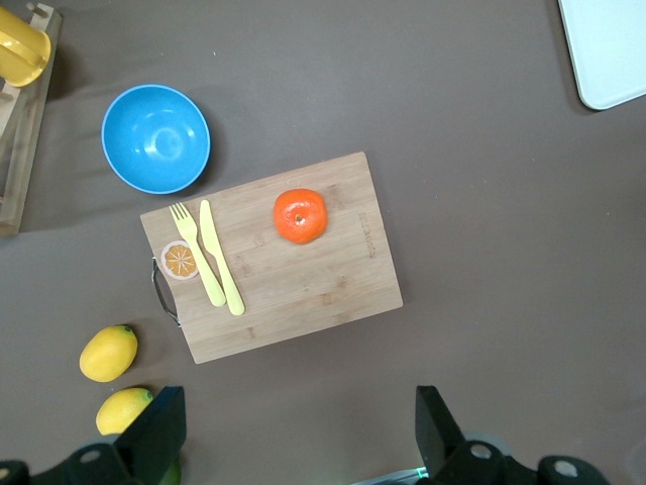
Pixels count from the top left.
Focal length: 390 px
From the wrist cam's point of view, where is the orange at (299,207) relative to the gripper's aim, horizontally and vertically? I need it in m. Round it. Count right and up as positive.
[-0.02, +0.08]
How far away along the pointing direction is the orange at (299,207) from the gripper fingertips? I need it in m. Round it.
0.34
